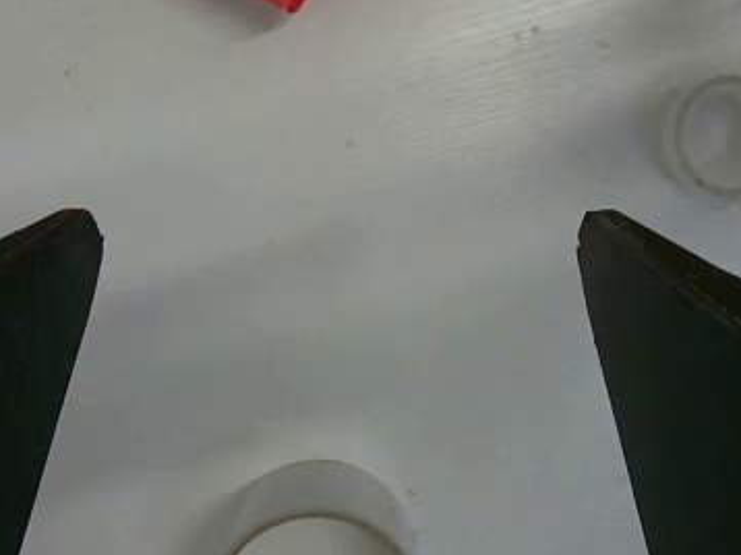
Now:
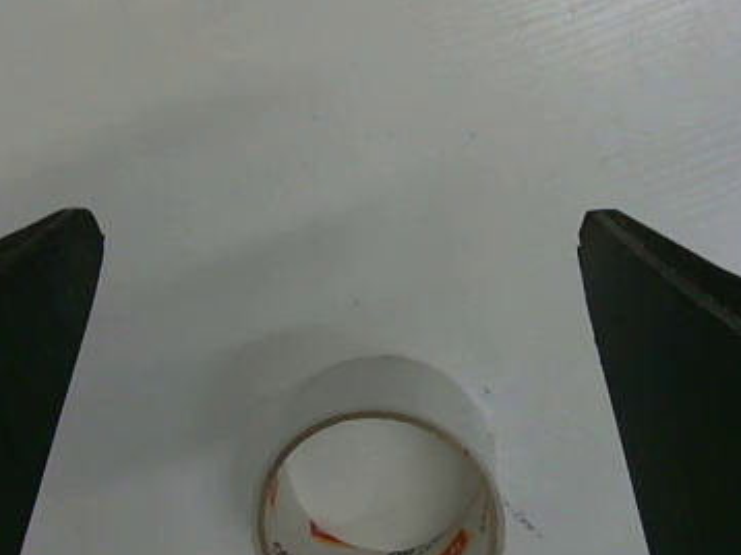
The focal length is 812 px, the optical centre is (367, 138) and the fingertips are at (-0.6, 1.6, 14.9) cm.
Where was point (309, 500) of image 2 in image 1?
out of view
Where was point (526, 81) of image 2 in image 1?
[451, 222]
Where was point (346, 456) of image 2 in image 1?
out of view
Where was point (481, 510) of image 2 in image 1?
out of view
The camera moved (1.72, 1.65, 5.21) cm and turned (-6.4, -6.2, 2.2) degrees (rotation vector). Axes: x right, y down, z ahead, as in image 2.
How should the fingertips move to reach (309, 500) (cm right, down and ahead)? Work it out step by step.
In image 1: out of view, so can't triangulate
Estimated depth ≈ 31.6 cm
Right of the camera = (x - centre x) * depth / focal length = (309 - 367) * 31.6 / 812 = -2.3 cm
Down from the camera = (y - centre y) * depth / focal length = (500 - 138) * 31.6 / 812 = 14.1 cm
From the fingertips = (right, down, depth) - fingertips = (-2.3, 14.1, 31.6) - (-0.6, 1.6, 14.9) = (-1.7, 12.5, 16.7) cm
Between the fingers? no
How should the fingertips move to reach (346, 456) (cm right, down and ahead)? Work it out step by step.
In image 1: out of view, so can't triangulate
Estimated depth ≈ 31.3 cm
Right of the camera = (x - centre x) * depth / focal length = (346 - 367) * 31.3 / 812 = -0.8 cm
Down from the camera = (y - centre y) * depth / focal length = (456 - 138) * 31.3 / 812 = 12.3 cm
From the fingertips = (right, down, depth) - fingertips = (-0.8, 12.3, 31.3) - (-0.6, 1.6, 14.9) = (-0.2, 10.7, 16.4) cm
Between the fingers? no
